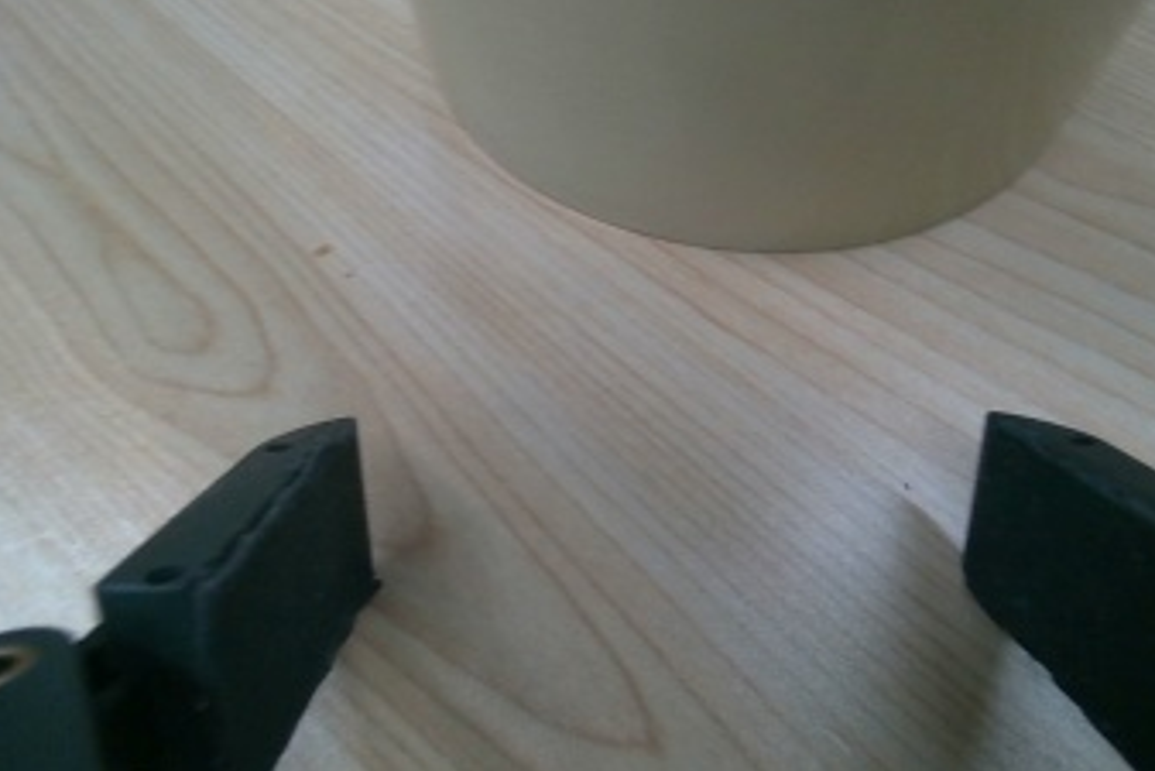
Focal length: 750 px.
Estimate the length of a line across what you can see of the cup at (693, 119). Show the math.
True span ≈ 10.5 cm
Edge pixels: (460, 119), (1060, 119)
Span in pixels = 1060 - 460 = 600 px
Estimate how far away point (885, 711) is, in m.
0.093
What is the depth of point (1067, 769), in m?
0.090
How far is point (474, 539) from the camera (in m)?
0.103
